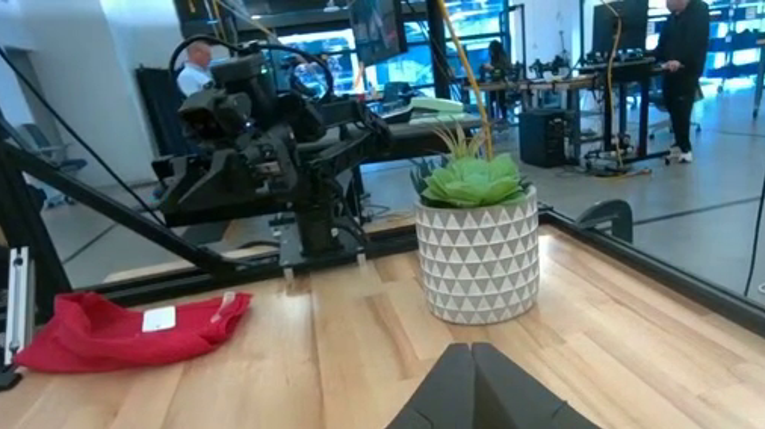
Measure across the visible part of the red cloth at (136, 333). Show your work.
Actual size ≈ 22.6 cm
Opposite edges: (38, 333), (232, 333)
Size in pixels = 232 - 38 = 194 px
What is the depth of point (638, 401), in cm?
38.1
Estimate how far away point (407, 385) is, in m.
0.435
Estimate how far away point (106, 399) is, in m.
0.469
